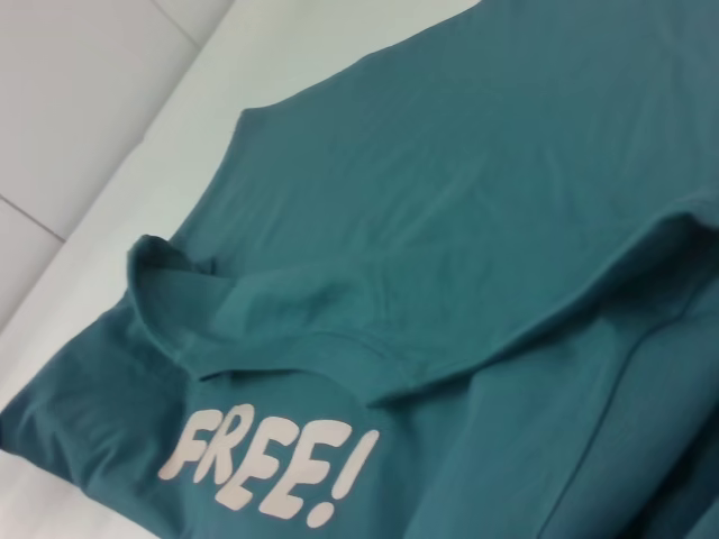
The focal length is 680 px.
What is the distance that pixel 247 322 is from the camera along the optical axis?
17.62 inches

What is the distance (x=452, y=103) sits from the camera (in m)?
0.461

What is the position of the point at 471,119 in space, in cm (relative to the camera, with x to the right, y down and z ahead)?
(6.7, -9.7, 43.4)

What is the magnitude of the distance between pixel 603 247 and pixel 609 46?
143mm

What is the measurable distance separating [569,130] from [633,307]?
0.123 metres

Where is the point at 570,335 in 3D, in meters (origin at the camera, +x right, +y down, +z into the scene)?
(0.088, 0.027, 0.294)

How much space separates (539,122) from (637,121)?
6.0 centimetres

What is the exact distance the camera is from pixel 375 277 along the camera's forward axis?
15.34 inches

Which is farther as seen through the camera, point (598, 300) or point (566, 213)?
point (566, 213)

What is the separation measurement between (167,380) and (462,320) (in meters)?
0.232

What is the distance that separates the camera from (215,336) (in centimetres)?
46.3

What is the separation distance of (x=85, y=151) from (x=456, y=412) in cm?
83.8

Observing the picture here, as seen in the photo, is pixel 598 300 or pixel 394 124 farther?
pixel 394 124

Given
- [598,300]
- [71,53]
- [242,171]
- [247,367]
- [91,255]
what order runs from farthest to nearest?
[71,53] → [91,255] → [242,171] → [247,367] → [598,300]

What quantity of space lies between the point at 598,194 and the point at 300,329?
188 mm

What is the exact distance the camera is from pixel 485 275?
0.344 meters

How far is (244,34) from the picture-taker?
97.2 cm

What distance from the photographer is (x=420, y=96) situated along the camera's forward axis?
1.623 feet

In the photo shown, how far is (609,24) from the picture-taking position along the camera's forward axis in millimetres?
397

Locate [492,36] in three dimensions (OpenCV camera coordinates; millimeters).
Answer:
(88, -165, 479)

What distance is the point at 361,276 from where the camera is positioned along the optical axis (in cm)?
39.8

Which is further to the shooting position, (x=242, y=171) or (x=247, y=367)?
(x=242, y=171)

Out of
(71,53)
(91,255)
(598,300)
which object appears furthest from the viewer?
(71,53)
